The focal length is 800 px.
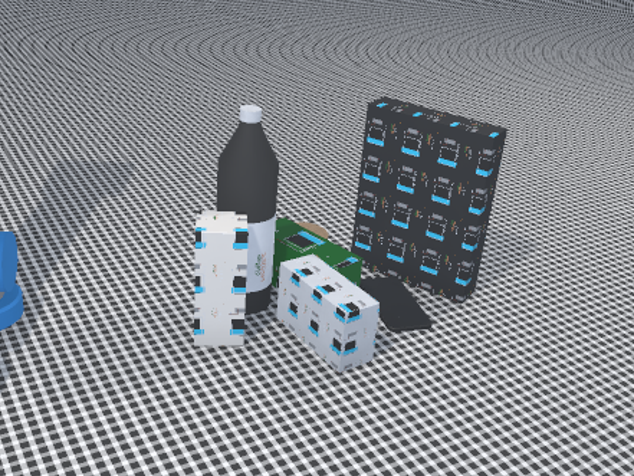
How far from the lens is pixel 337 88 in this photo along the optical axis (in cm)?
232.5

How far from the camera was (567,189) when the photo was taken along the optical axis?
1.770 m

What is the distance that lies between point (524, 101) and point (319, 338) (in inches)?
58.49

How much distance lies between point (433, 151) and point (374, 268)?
24.3 centimetres

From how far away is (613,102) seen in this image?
7.948 ft

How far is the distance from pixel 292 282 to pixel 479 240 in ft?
1.043

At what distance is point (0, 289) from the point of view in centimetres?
109.7

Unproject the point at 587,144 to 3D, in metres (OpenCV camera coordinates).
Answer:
(0.695, -0.239, 2.054)

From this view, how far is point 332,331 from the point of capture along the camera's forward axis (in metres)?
1.086

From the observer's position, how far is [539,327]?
1246mm

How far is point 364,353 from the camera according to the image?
111.0cm

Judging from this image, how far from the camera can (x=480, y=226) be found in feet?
4.072

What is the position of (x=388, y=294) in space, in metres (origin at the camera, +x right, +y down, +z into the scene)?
(0.116, 0.091, 1.283)
